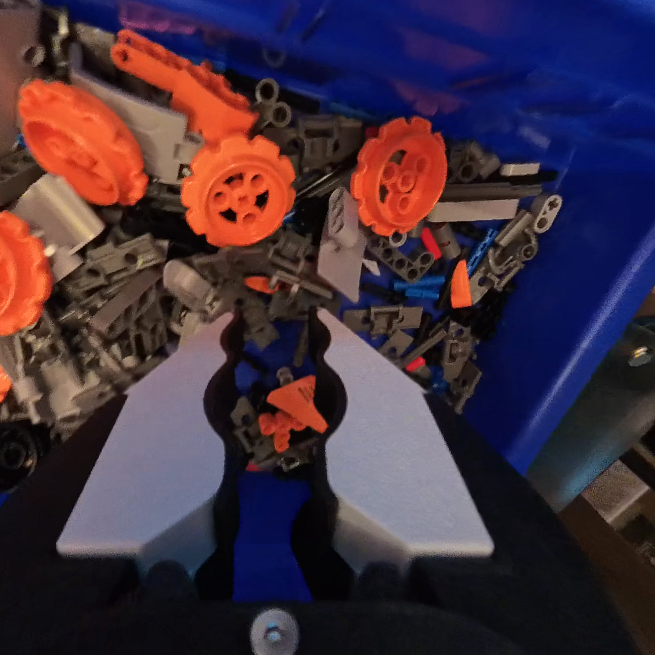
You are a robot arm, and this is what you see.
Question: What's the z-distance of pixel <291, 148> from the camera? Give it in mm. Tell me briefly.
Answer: Approximately 151mm.

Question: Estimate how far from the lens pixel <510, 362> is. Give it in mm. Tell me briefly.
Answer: It's 200mm away.

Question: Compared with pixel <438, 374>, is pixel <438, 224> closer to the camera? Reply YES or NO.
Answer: YES.

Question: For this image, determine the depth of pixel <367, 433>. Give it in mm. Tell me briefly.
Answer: Looks like 84mm.

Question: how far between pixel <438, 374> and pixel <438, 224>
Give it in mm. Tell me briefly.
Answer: approx 79mm

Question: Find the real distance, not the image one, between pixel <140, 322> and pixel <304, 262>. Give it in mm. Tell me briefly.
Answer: Straight line: 71mm.

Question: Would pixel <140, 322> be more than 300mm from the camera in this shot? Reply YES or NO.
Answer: NO.

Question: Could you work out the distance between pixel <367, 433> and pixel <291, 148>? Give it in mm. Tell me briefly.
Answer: I get 111mm.

